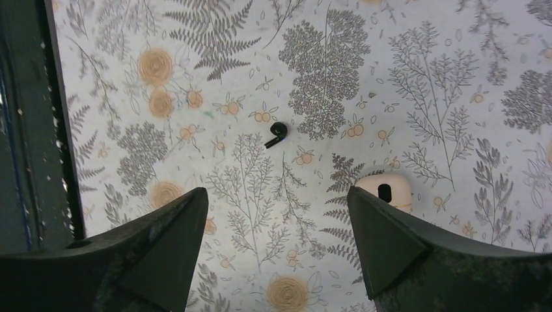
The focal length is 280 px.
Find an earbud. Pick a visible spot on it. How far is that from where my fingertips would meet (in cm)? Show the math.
Where the fingertips would meet: at (277, 193), depth ≈ 14.9 cm
Earbud: at (278, 128), depth ≈ 28.8 cm
Forward = object depth - fingertip depth = 28.8 - 14.9 = 13.9 cm
Right of the fingertips ≈ 0.1 cm
Down from the fingertips ≈ -5.0 cm
Total distance = √(forward² + right² + down²) = √(13.9² + 0.1² + (-5.0)²) = 14.8 cm
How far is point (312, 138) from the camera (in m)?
0.293
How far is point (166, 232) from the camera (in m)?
0.096
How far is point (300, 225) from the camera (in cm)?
30.2
